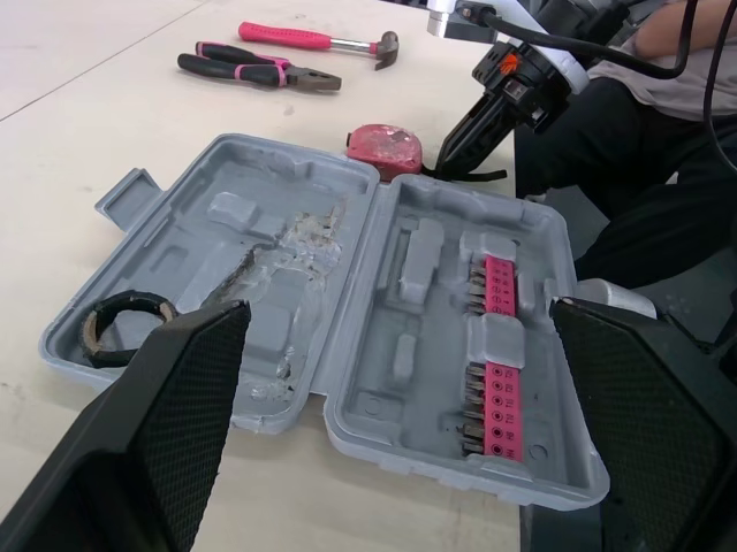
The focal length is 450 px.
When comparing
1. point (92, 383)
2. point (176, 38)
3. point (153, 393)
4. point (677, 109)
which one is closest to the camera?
point (153, 393)

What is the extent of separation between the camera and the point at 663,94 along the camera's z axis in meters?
0.84

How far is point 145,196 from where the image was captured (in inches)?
10.02

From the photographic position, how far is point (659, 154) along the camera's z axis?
893mm

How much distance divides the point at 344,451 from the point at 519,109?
0.24m

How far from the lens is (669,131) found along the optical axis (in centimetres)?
86.7

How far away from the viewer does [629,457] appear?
0.07 meters

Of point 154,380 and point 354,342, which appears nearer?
point 154,380

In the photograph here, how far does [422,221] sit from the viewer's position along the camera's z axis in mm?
285

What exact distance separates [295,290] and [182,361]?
0.593 feet

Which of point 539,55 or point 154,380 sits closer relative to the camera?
point 154,380

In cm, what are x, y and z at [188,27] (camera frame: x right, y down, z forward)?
(-19.9, -28.2, 49.7)

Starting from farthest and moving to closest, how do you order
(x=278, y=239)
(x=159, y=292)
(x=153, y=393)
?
(x=278, y=239) > (x=159, y=292) > (x=153, y=393)

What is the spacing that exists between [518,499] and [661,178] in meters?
0.94

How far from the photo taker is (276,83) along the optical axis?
0.42m

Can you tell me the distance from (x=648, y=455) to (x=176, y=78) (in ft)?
1.50

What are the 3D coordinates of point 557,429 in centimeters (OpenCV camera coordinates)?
(8.9, 7.0, 21.0)

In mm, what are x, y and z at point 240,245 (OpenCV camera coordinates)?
(-73, -20, 260)

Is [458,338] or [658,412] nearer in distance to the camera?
[658,412]

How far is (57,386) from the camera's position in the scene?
0.20 meters

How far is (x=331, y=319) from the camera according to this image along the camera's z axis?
0.22 meters

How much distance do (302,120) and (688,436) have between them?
38.1 centimetres

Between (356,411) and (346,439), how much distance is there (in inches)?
0.86
